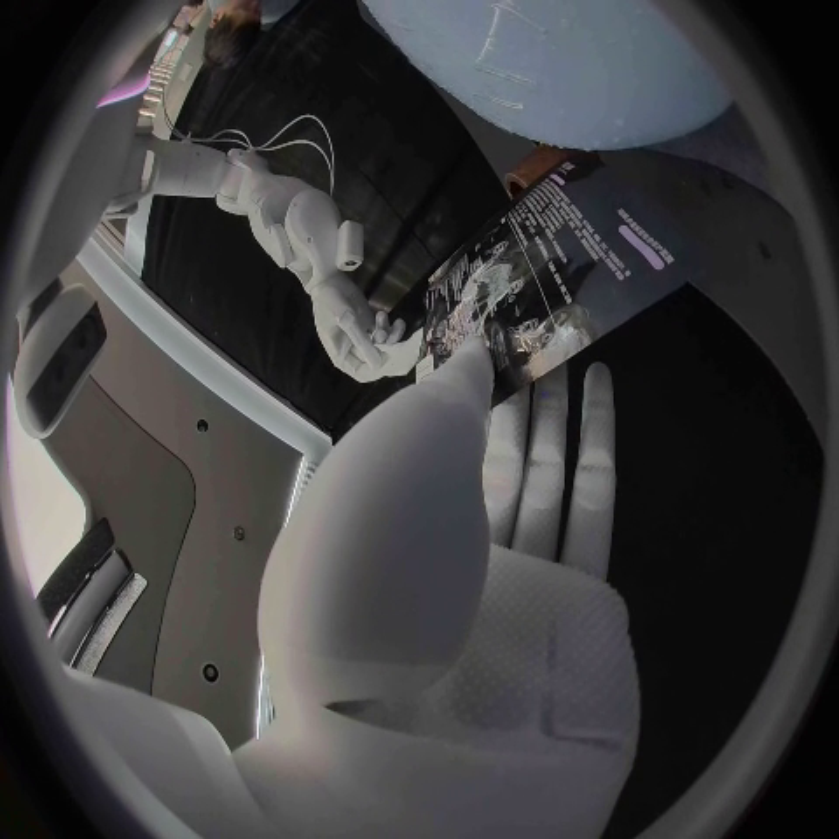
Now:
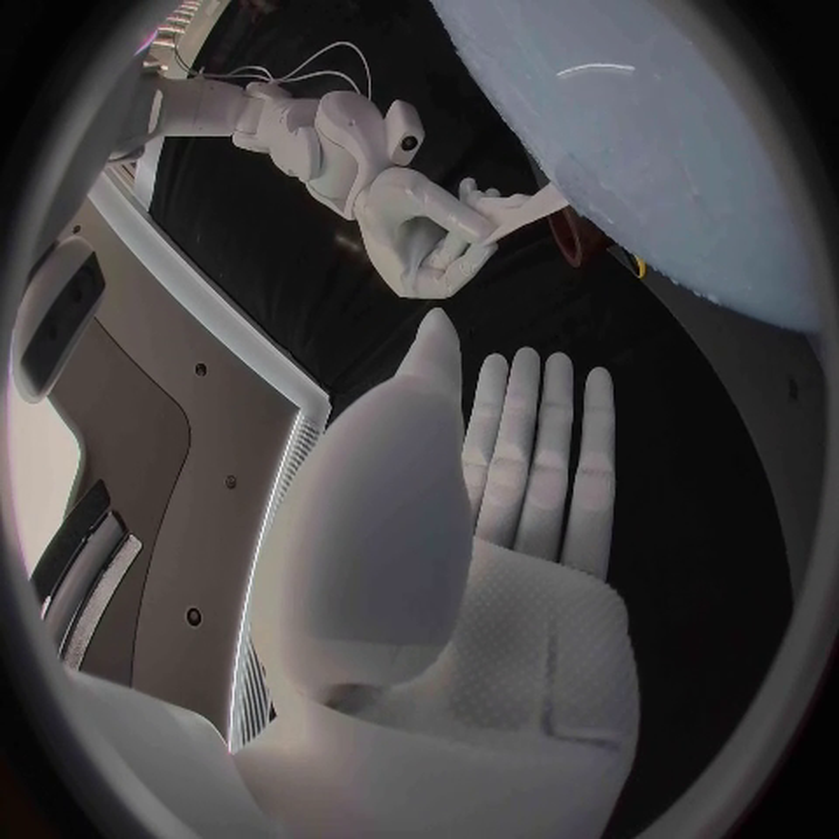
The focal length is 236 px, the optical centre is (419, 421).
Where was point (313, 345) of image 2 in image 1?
[311, 390]
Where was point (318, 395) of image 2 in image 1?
[321, 439]
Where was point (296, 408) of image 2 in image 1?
[299, 454]
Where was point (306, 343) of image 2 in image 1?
[304, 389]
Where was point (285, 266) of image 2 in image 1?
[277, 316]
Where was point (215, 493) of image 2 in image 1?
[224, 546]
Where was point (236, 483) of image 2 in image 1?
[245, 534]
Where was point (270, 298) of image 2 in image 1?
[264, 349]
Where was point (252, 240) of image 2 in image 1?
[243, 295]
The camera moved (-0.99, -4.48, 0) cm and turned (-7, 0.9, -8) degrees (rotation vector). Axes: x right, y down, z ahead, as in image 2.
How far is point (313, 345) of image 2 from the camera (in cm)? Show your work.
In image 1: (311, 390)
Lens distortion: too large to triangulate
Depth ≈ 145.4 cm
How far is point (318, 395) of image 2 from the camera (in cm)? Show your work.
In image 1: (321, 439)
Lens distortion: small
Corrected for the turn = (321, 439) rotated by (7, -0.9, 8) degrees = (317, 396)
Parallax in x = 317 − 318 = -1 px, too small to triangulate
Depth ≈ 165.2 cm
